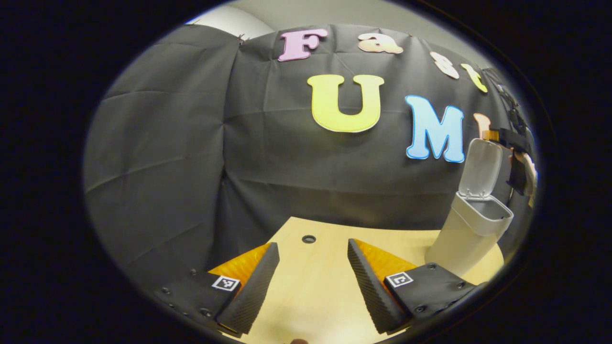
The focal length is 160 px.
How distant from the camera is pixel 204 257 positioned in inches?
27.72

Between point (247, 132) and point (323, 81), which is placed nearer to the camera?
point (323, 81)

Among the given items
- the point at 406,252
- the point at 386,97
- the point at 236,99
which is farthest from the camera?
the point at 236,99

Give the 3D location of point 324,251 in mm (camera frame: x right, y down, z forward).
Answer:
(74, 350, 548)

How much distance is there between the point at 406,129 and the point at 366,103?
22.8 cm

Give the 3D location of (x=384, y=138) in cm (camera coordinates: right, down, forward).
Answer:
(34.8, -18.5, 60.6)

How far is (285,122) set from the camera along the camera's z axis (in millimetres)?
705

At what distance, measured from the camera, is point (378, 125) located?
0.60 meters

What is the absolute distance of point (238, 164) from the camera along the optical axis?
0.82 metres

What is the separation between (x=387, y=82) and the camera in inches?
21.14

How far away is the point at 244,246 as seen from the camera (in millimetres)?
984

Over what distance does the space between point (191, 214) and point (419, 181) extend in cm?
121.1

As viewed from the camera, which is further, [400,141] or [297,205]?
[297,205]

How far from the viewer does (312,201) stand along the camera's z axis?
0.75 meters

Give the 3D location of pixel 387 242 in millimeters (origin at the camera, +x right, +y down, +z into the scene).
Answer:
(369, 347, 560)

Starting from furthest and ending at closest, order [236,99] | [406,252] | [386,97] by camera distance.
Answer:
[236,99], [386,97], [406,252]

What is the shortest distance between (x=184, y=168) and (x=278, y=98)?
639 mm

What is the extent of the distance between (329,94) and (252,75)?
0.50 metres

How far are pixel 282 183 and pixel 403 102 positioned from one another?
76.6 centimetres

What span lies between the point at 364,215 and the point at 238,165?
2.469ft

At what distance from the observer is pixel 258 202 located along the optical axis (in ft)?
2.76

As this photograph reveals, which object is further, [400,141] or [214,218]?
[214,218]

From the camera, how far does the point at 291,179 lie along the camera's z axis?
75.6 centimetres
